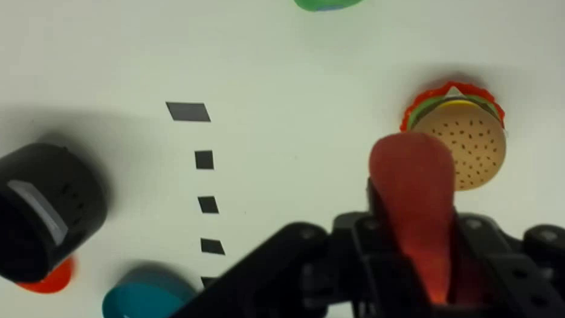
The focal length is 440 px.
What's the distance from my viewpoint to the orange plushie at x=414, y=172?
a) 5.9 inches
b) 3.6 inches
a
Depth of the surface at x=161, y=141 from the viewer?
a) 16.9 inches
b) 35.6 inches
a
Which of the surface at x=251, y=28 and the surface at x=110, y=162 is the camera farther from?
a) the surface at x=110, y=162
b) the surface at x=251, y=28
a
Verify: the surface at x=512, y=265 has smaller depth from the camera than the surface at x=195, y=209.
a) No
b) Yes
b
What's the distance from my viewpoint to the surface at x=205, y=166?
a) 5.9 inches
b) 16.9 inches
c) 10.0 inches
b
